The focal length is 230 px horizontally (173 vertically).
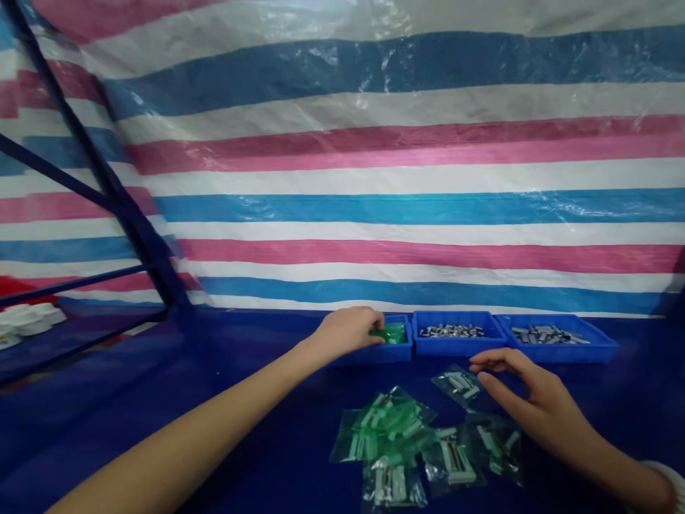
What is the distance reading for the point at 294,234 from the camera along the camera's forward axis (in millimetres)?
544

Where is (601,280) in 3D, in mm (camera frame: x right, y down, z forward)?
(514, 65, 352)

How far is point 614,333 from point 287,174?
0.847 meters

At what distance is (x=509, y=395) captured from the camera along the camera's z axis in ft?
0.610

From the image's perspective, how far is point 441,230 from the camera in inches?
16.22

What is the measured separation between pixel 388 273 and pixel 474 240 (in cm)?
21.1

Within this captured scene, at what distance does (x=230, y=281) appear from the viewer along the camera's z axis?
67.5cm

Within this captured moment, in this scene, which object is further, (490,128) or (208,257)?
(208,257)

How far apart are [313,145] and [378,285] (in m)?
0.390

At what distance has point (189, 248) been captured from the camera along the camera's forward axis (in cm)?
67.6

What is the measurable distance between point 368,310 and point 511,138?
1.342ft

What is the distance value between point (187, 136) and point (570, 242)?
77.0 cm

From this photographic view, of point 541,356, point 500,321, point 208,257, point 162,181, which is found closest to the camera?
point 541,356

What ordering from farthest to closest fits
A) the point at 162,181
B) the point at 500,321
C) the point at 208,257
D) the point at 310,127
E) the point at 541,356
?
the point at 208,257
the point at 162,181
the point at 310,127
the point at 500,321
the point at 541,356

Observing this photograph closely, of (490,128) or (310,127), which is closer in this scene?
(490,128)

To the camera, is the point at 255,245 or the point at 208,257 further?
the point at 208,257

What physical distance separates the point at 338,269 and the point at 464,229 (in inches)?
11.97

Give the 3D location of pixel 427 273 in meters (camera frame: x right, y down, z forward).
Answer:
(0.188, 0.051, 0.482)

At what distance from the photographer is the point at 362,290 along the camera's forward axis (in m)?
0.555

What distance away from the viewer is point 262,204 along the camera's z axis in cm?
53.6

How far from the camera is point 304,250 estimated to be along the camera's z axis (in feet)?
1.840

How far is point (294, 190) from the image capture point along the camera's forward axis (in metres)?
0.479

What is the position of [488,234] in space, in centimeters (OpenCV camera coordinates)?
(27.3, -5.8, 38.1)
